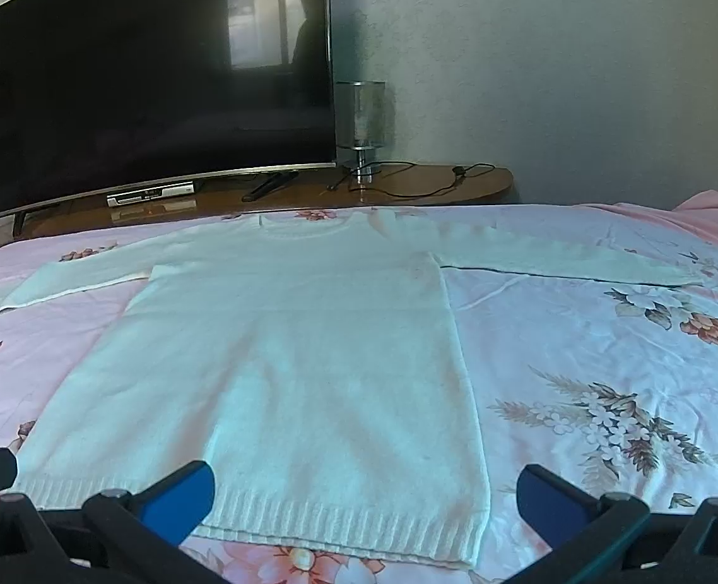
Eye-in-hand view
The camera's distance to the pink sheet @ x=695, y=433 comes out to 308mm.
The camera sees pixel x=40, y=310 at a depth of 522mm.
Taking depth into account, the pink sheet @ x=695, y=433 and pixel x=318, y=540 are 315mm apart.
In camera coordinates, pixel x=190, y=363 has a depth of 410mm.
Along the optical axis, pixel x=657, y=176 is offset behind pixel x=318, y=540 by 1122mm.
